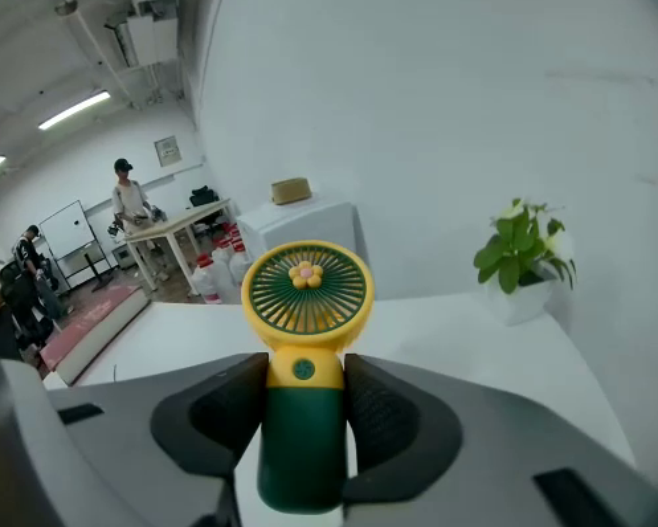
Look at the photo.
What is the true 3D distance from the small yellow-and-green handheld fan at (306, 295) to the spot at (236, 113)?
1.537 metres
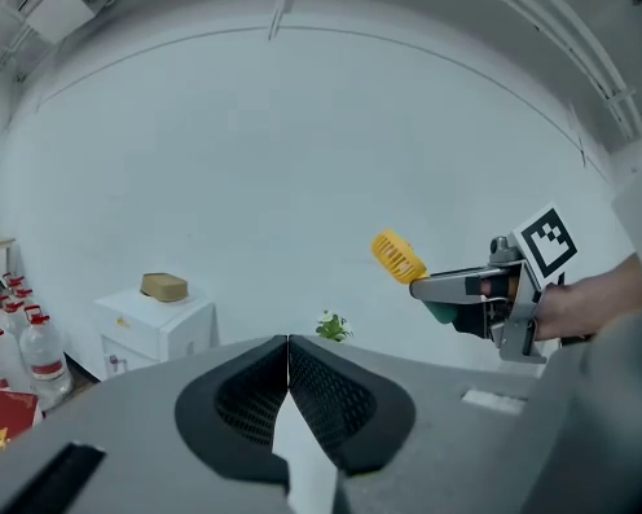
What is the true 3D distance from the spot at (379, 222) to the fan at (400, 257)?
0.512 metres
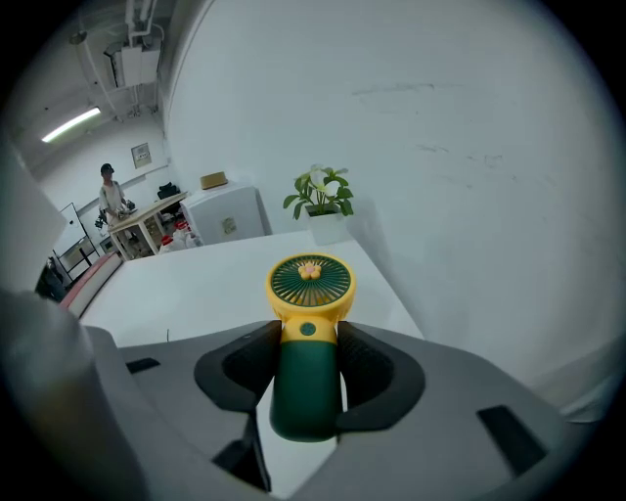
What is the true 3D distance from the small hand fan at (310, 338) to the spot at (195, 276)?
0.331 metres
